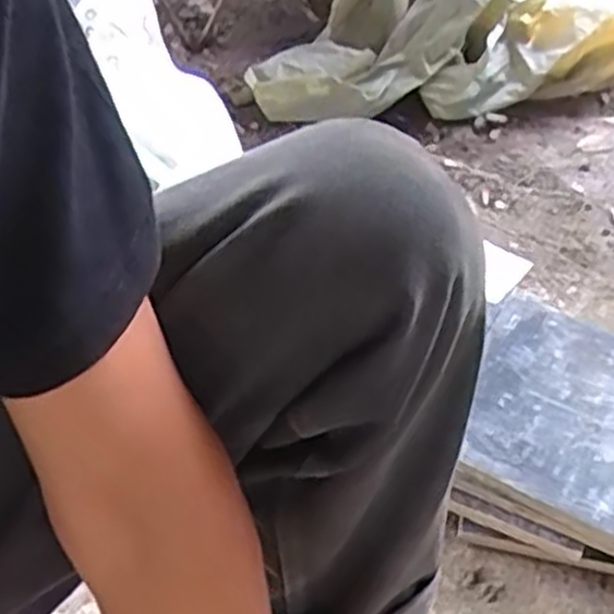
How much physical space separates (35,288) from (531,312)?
2.389 feet

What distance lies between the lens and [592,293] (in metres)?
1.09

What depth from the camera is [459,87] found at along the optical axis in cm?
127.7

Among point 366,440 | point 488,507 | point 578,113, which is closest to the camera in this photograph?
point 366,440

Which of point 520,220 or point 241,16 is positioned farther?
point 241,16

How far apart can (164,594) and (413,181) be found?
19.9 centimetres

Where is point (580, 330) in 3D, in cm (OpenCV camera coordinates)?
(30.1, 2.6, 89.6)

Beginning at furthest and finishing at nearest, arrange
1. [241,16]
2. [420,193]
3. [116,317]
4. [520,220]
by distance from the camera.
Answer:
[241,16]
[520,220]
[420,193]
[116,317]

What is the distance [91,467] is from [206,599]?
0.256ft

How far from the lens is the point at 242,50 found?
1431 mm

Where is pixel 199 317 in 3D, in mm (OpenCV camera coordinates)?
(-46, 5, 360)

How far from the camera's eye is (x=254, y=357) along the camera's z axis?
0.36 metres

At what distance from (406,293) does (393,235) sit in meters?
0.02

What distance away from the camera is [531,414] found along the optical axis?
2.670 feet

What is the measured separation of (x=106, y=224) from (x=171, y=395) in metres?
0.07

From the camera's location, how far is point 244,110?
4.245 ft

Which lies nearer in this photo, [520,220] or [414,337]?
[414,337]

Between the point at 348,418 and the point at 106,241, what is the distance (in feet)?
0.45

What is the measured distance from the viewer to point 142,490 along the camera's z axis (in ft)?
1.07

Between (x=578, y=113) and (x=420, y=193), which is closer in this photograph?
(x=420, y=193)

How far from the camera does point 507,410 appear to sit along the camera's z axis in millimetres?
819

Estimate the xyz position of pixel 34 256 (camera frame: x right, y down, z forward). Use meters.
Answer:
(-0.089, -0.017, 0.277)

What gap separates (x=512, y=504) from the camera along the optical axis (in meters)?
0.77
